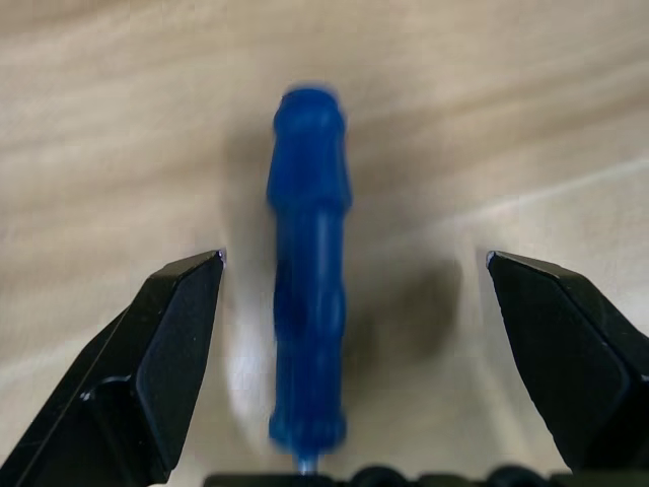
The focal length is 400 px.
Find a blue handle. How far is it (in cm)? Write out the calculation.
Pixel: (308, 315)
Opposite edges: (276, 279), (342, 279)
Apparent size = 342 - 276 = 66 px
Physical size ≈ 1.6 cm
Distance = focal length × physical size / apparent size = 400 × 1.6 / 66 = 9.7 cm
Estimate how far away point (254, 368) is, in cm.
10.7
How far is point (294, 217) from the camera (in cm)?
9.5
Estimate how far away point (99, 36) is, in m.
0.122
